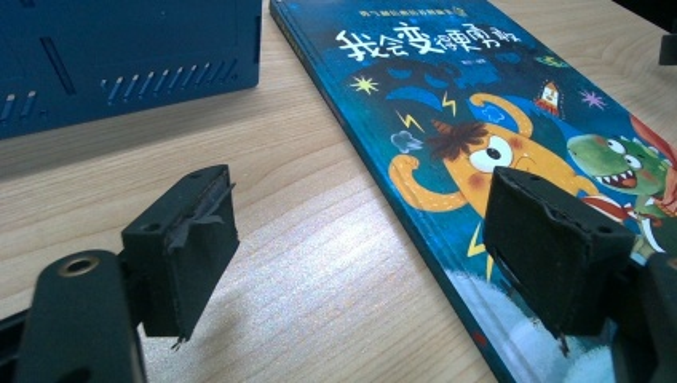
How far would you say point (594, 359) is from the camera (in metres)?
0.13

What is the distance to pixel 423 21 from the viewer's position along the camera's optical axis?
0.27 metres

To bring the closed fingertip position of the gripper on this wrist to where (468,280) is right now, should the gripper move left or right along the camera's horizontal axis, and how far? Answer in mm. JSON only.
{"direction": "right", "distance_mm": 45}

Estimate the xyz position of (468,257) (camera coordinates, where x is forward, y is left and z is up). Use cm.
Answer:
(15.0, -5.7, -2.9)

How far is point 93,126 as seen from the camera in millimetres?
158

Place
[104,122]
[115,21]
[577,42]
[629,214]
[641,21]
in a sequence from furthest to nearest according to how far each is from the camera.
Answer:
[641,21] > [577,42] > [629,214] > [104,122] > [115,21]

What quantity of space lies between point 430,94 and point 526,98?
0.07m

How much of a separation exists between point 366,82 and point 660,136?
0.24 m

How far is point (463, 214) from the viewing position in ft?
0.54

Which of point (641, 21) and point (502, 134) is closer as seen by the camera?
point (502, 134)

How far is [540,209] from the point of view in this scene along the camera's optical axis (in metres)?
0.08

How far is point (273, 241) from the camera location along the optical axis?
0.14 m

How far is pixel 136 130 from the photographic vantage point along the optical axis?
6.39 inches

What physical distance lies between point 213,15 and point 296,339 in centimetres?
14.1

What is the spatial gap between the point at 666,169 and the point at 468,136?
13.5 cm

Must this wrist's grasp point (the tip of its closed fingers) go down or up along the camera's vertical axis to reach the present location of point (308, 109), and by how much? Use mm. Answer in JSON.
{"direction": "up", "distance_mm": 48}

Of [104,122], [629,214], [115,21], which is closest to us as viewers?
[115,21]

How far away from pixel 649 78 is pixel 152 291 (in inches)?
16.99

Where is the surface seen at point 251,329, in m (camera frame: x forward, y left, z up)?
(0.121, 0.030, -0.048)

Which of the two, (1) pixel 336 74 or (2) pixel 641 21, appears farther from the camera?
(2) pixel 641 21

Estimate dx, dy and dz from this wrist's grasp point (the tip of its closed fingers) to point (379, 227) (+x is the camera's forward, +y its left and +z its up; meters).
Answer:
(0.046, -0.009, -0.014)

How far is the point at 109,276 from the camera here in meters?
0.06

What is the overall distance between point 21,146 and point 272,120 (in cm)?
10.8

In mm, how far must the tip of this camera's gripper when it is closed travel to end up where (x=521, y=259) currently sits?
46

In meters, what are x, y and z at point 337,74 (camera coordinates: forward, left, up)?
(0.208, 0.000, 0.071)

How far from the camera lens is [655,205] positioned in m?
0.20

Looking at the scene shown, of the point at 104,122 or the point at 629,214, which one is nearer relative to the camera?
the point at 104,122
